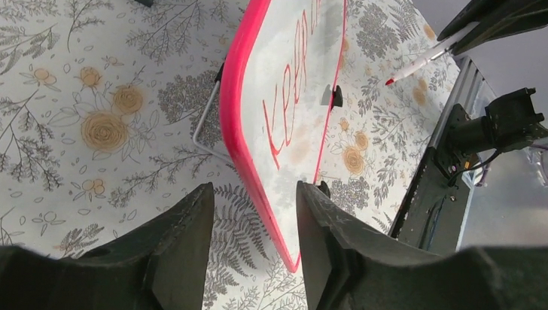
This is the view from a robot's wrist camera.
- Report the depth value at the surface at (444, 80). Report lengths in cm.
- 72.0 centimetres
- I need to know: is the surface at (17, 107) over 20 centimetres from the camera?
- Yes
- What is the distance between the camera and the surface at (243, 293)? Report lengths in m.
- 0.322 metres
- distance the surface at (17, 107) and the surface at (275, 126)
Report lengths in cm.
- 23.2 centimetres
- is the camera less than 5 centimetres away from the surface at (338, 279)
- No
